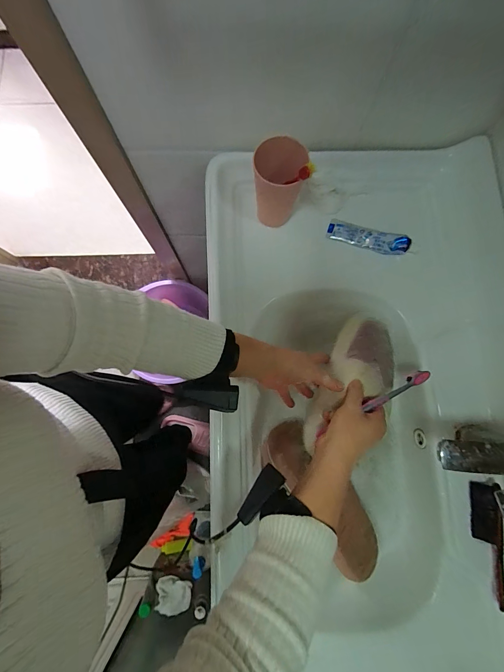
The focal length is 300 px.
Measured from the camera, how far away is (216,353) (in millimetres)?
346

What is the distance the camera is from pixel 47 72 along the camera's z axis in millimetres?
410

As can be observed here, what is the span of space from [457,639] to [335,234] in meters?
0.646

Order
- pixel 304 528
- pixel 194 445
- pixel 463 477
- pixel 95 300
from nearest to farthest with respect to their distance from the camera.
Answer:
pixel 95 300
pixel 304 528
pixel 463 477
pixel 194 445

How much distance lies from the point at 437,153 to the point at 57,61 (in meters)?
0.596

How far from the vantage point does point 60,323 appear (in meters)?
0.238

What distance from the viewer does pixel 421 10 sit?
0.358 meters

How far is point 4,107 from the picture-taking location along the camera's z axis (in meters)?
1.390

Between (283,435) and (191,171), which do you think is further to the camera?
(191,171)

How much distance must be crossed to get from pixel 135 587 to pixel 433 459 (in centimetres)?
108.5

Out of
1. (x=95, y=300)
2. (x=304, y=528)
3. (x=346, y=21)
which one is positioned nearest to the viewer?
(x=95, y=300)

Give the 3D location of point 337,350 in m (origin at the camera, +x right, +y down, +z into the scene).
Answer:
(0.143, 0.025, 0.499)

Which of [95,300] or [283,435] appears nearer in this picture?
[95,300]

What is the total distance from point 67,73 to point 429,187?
0.597 meters

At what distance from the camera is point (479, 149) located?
505mm

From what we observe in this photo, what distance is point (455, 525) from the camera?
45.3 centimetres

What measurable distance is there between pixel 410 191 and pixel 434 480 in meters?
0.512

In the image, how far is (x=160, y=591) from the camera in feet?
2.928

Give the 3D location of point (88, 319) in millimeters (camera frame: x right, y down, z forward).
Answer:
(-143, -14, 260)

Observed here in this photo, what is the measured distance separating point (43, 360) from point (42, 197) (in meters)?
1.638

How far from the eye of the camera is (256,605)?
26.1cm

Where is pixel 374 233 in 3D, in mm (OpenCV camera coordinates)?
(215, -179, 521)

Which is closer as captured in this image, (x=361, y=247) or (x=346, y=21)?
(x=346, y=21)
